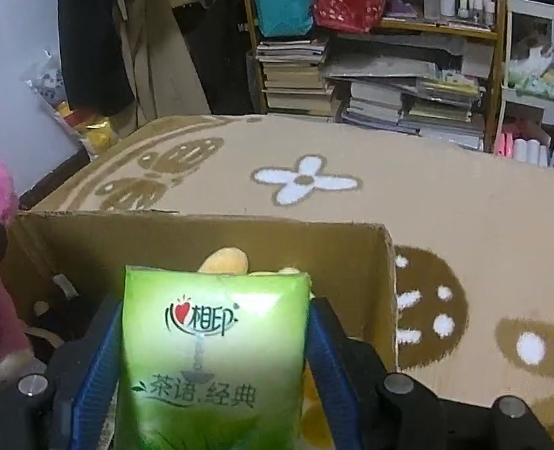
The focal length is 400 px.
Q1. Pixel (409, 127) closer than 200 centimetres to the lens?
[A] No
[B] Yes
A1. B

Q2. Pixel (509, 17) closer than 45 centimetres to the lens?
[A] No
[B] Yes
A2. A

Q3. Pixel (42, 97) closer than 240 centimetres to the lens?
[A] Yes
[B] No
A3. A

